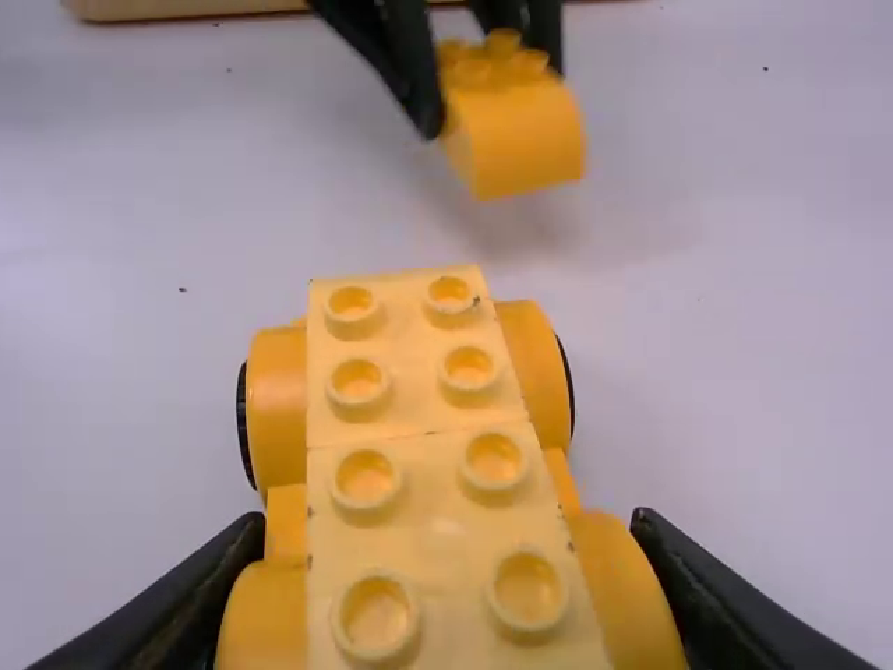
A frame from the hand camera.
How far off is the black wheel at (240, 384) from the fingertips in each gripper direction? Use mm. No need to be exact. Answer in JSON. Count right and down and forward as positive.

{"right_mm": -39, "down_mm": -22, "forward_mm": 16}

Quick one: lateral offset from the jaws to the curved yellow block at (634, 613)? Use mm. No need to be exact. Answer in JSON. Positive means right.

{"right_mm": 23}

From this vantage point, how far off is the curved yellow block at (634, 613)? Use mm. No need to be exact. Answer in JSON.

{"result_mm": 68}

